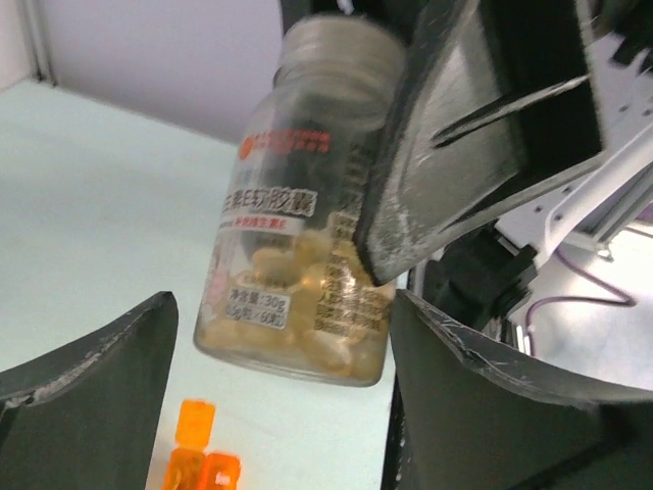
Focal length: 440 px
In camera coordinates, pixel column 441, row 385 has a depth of 101 millimetres.
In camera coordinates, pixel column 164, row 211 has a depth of 574 millimetres.
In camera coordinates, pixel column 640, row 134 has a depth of 410 millimetres.
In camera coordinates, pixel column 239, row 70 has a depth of 718 millimetres.
